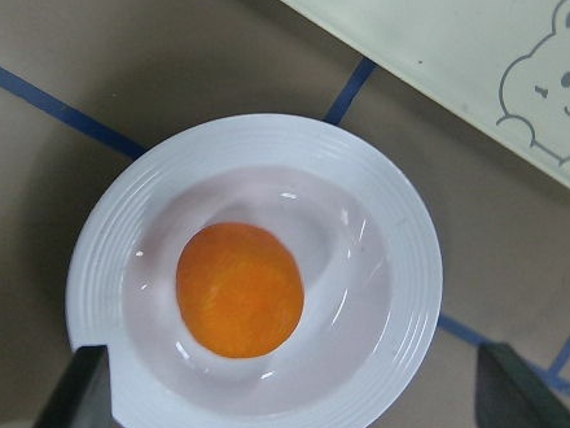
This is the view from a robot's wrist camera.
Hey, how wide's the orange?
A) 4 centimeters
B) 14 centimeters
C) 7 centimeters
C
